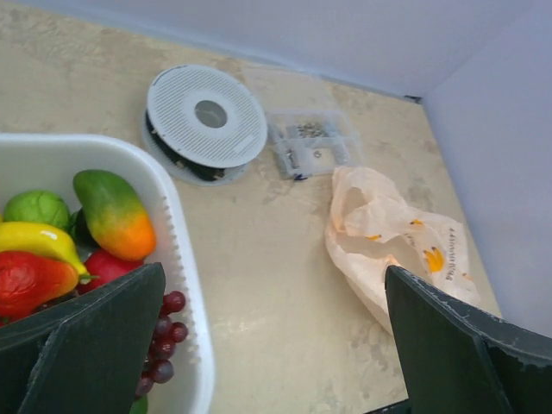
[request] What depth would a depth sensor at the camera report for the surface at (x=13, y=157), in millimeters? Tell me briefly.
[reply] The estimated depth of the surface at (x=13, y=157) from the camera is 390 millimeters.
[request] What's the z-distance of the surface at (x=261, y=18) from the camera, in millimeters? Tell me briefly.
[reply] Measured from the camera, the surface at (x=261, y=18) is 746 millimeters away.
[request] How much distance separates the camera from the surface at (x=28, y=275), in millimeters? Tell me briefly.
[reply] The surface at (x=28, y=275) lies at roughly 329 millimeters from the camera.
